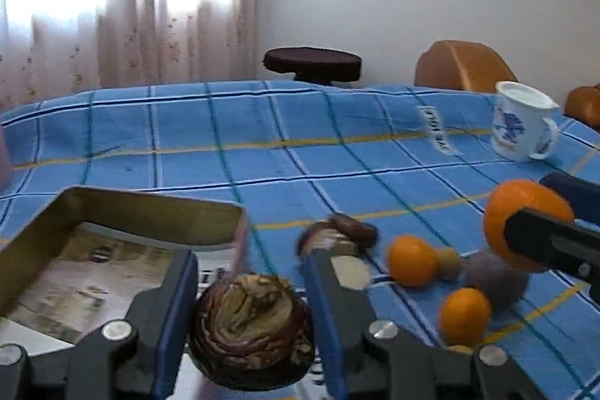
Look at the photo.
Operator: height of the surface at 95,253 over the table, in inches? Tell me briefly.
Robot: Measured up from the table, the surface at 95,253 is at 0 inches.
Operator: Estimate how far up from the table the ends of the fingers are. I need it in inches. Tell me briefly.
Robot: The tool tip's height over the table is 4 inches.
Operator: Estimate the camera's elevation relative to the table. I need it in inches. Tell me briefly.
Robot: The camera is 7 inches above the table.
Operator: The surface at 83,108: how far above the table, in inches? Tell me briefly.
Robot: The surface at 83,108 is 2 inches above the table.
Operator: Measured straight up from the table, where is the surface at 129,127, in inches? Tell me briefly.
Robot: The surface at 129,127 is 1 inch above the table.
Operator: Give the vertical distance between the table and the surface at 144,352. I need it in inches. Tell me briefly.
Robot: The surface at 144,352 is 5 inches above the table.
